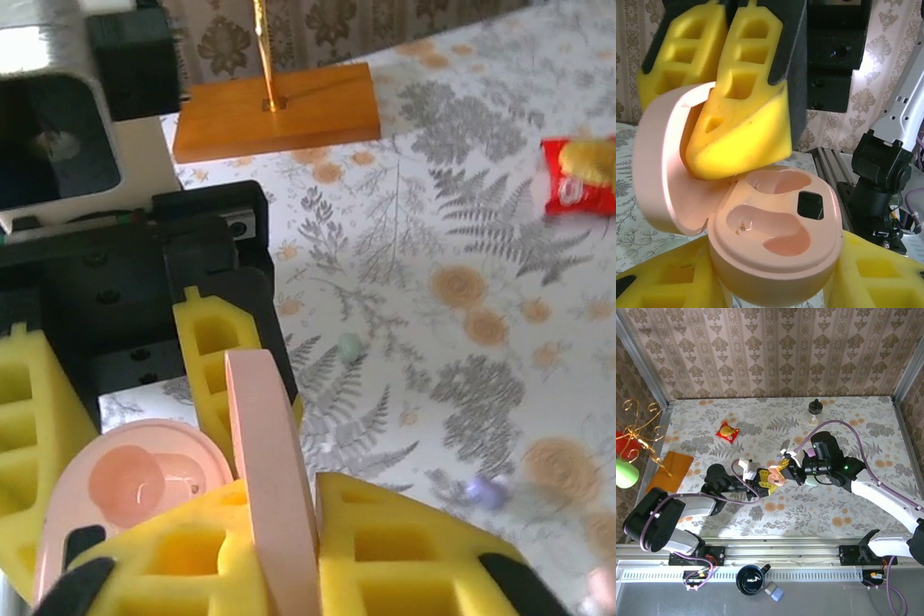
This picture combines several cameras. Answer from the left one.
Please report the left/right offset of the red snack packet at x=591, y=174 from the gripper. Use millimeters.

right by 245 millimetres

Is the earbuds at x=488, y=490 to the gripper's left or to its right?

right

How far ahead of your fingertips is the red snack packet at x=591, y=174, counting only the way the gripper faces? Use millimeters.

approx. 335 millimetres

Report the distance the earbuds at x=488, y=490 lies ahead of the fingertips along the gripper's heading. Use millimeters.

approx. 142 millimetres

